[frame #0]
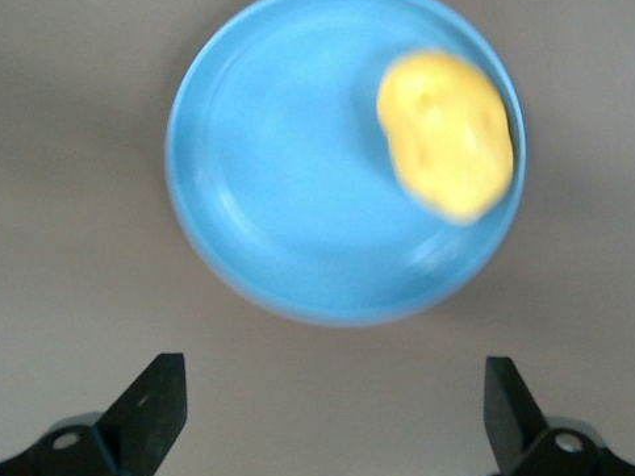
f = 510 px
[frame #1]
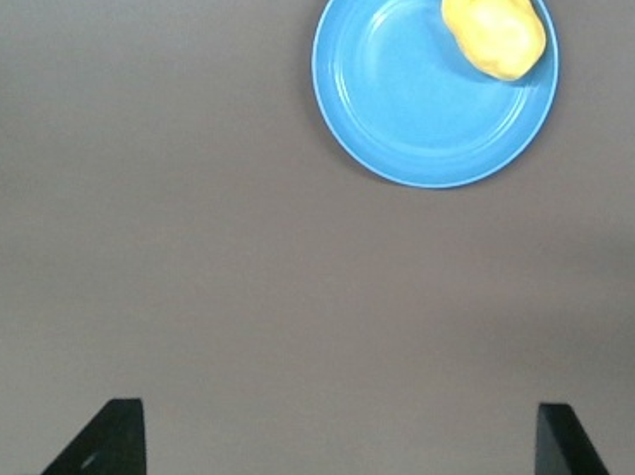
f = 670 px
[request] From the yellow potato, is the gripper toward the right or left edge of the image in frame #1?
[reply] left
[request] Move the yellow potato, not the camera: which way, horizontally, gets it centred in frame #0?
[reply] left
